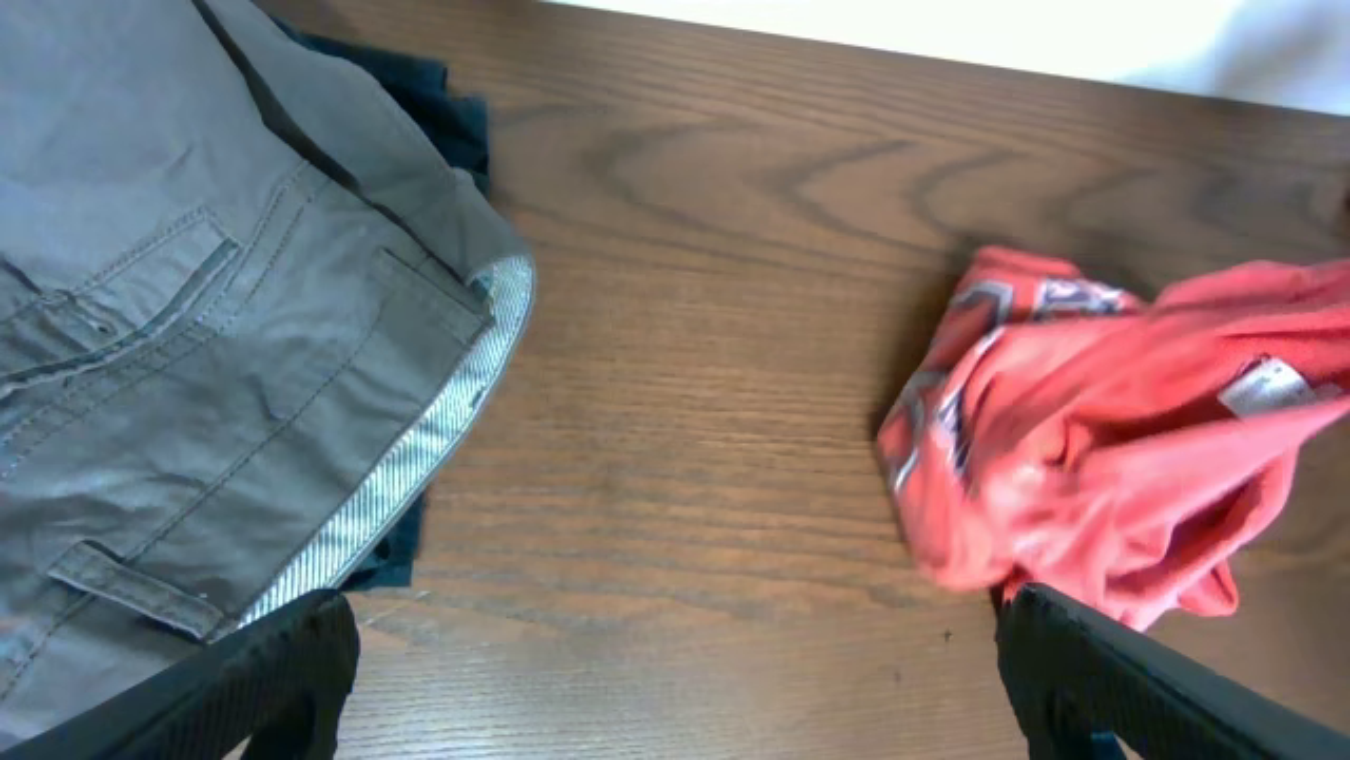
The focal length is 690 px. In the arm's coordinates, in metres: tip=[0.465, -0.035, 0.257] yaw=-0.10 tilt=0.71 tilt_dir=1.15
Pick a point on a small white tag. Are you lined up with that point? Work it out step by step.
Small white tag: at (1273, 389)
Going straight down, the gripper lands at: (542, 552)
Gap right in the image: about 0.322 m
Gap up in the image: about 0.077 m
Image right, in the arm's axes = (cos(yaw), sin(yaw)) = (cos(-0.10), sin(-0.10)) = (0.995, -0.100)
Image up, in the arm's axes = (-sin(yaw), cos(yaw)) = (0.100, 0.995)
Move = gap right * image right + gap up * image up = 0.322 * (0.995, -0.100) + 0.077 * (0.100, 0.995) = (0.328, 0.044) m
New position = tip + move = (0.465, -0.035) + (0.328, 0.044) = (0.793, 0.009) m
Distance to move = sqrt(0.328^2 + 0.044^2) = 0.331 m
Lined up (within 0.02 m)? 0.331 >= 0.02, so no
